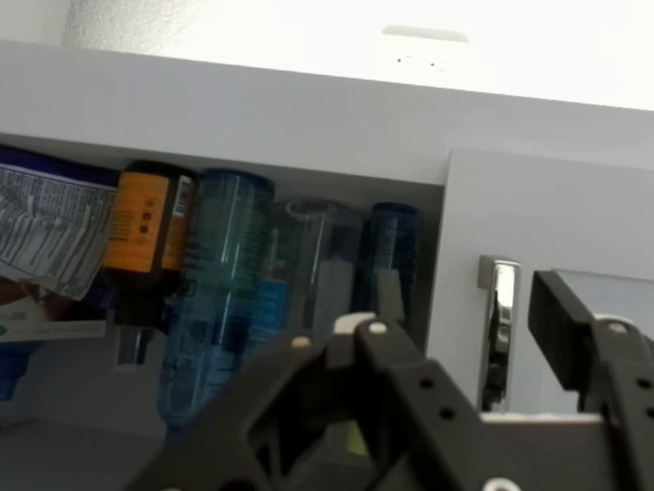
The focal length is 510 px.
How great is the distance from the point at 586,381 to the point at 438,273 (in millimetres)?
130

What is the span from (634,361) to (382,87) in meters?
0.222

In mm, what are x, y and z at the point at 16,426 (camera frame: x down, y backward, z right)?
(179, -528, -304)

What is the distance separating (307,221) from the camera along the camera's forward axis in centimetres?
35.4

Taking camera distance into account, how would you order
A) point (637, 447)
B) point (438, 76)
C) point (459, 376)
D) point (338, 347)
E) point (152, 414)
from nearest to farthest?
point (637, 447) → point (338, 347) → point (459, 376) → point (152, 414) → point (438, 76)

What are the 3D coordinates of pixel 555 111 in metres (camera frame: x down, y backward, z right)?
(-0.074, -0.269, 0.126)

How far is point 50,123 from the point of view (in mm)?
313

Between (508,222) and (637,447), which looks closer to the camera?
(637,447)

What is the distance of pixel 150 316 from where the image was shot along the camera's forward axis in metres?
0.314

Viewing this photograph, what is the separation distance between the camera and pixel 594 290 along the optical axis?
0.789 ft

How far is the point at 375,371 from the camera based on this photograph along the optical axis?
0.341 feet

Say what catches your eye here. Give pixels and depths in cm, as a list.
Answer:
- cabinet door (616,205): 24.5 cm
- packet (41,222): 35.8 cm
- metal bar handle (502,322): 21.4 cm
- dark bottle (142,295): 31.0 cm

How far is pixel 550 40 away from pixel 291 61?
0.324 metres

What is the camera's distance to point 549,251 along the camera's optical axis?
9.64 inches

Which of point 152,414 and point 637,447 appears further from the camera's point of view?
point 152,414

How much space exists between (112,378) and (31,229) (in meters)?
0.251

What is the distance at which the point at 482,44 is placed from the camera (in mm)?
619

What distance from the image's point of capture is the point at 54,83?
0.315 metres
